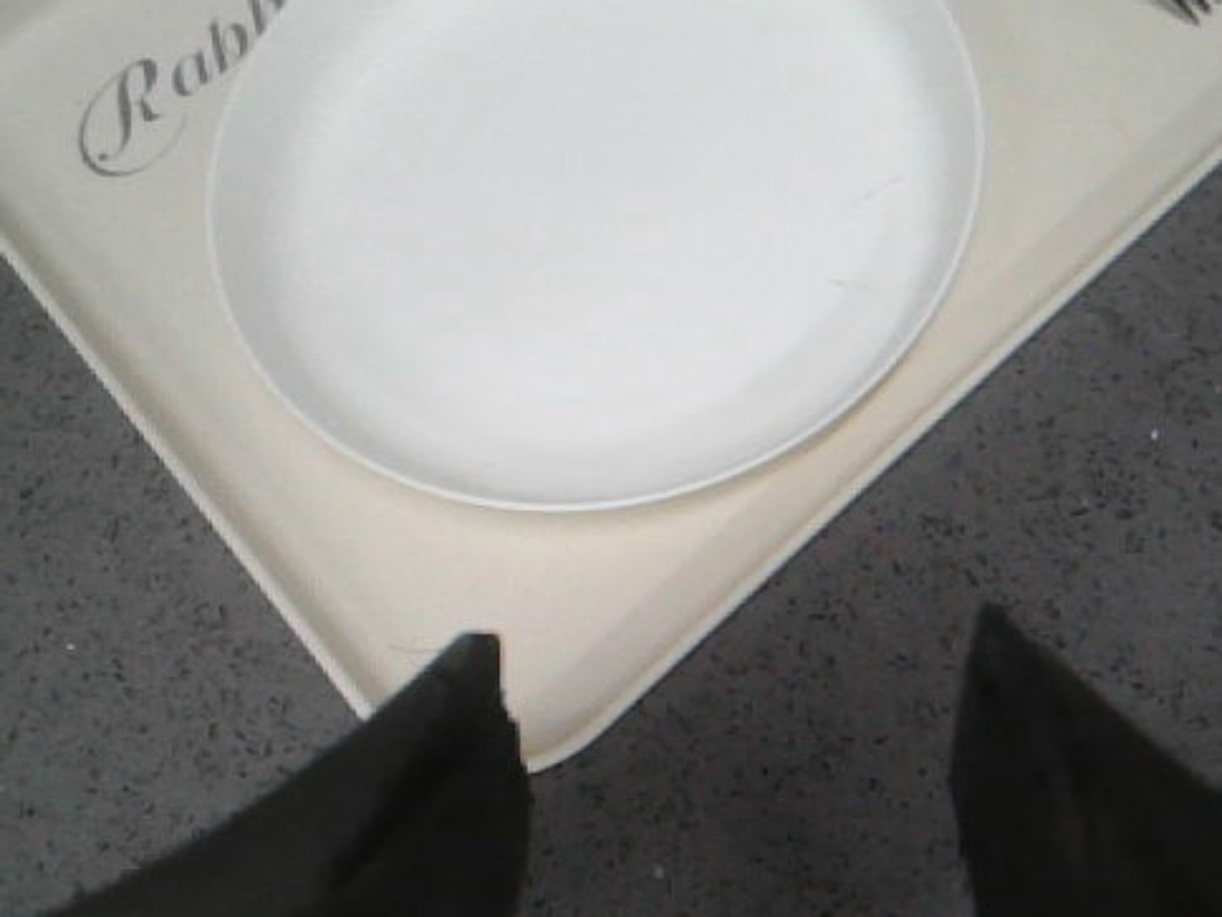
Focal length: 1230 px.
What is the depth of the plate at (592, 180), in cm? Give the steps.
Real size: about 18.3 cm
Edge pixels: (210, 199), (975, 199)
Size in the image = 975 - 210 = 765 px
Distance from the camera = focal length * real size / size in the image = 1230 * 18.3 / 765 = 29.4 cm
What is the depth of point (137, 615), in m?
0.284
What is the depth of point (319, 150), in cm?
32.2
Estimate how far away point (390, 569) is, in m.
0.281
